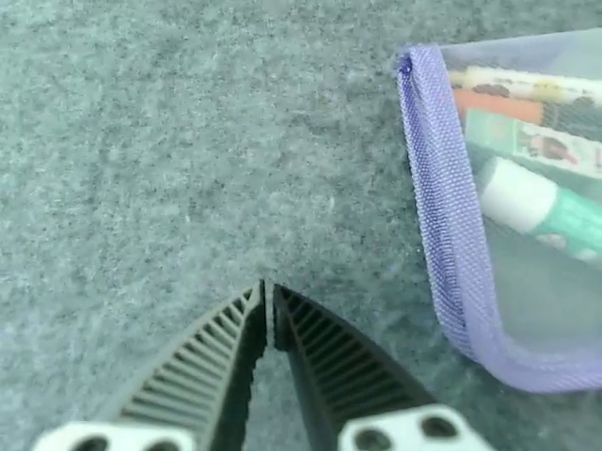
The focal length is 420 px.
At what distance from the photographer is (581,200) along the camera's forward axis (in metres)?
0.139

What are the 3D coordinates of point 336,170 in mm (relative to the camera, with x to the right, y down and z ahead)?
(14, -21, 165)

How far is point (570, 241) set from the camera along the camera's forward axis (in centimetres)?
14.2

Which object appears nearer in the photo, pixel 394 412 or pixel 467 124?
pixel 394 412

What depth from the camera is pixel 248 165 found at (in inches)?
6.48

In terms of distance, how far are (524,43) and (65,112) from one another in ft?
0.630

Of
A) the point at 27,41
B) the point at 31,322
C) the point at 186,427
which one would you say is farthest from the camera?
the point at 27,41

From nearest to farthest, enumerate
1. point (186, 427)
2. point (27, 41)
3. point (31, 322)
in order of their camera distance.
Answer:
point (186, 427) → point (31, 322) → point (27, 41)

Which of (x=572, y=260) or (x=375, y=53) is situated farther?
(x=375, y=53)

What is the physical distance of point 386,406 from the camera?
0.268 ft

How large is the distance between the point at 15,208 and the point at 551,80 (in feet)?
0.685

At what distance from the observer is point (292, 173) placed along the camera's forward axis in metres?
0.164

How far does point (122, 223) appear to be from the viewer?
15.8 cm

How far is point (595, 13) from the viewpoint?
0.187 m

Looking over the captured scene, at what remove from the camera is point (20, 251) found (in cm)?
15.4

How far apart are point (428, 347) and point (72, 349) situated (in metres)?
0.122

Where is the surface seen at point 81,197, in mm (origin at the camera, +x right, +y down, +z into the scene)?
(-82, -11, 160)

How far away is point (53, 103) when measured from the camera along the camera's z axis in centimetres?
17.0

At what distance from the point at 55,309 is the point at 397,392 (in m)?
0.122

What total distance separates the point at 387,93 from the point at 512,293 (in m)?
0.091

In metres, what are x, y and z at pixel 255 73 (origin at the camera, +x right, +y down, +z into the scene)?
(-0.018, -0.063, 0.175)
